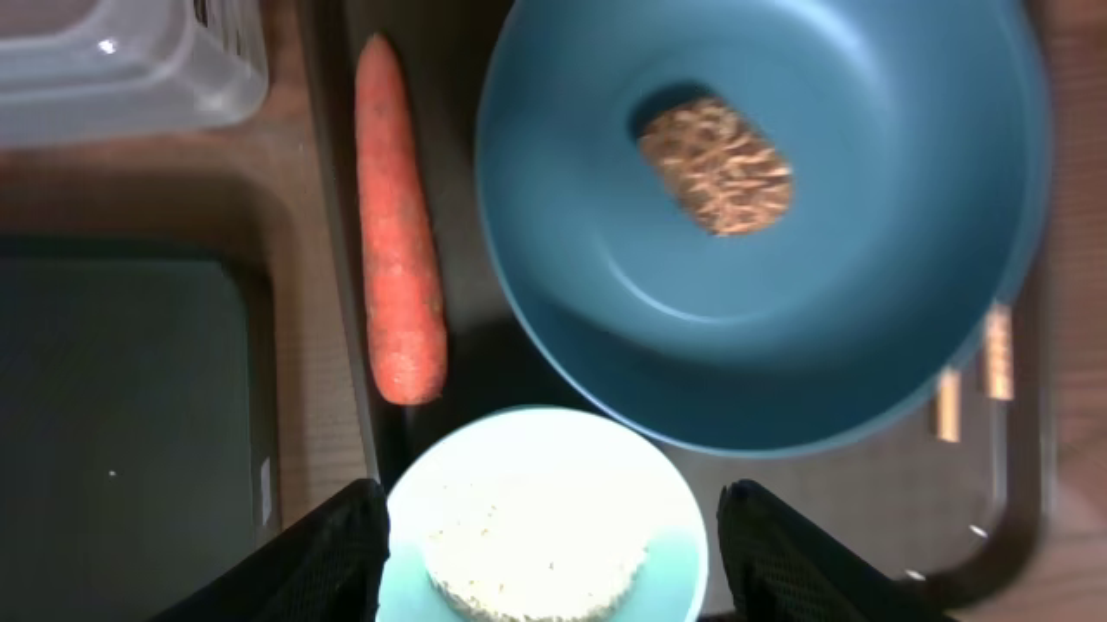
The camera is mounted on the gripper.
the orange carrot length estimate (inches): 5.4
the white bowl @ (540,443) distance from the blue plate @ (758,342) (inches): 4.2
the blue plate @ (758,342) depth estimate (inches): 9.6
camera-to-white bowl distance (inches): 8.1
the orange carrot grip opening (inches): 0.9
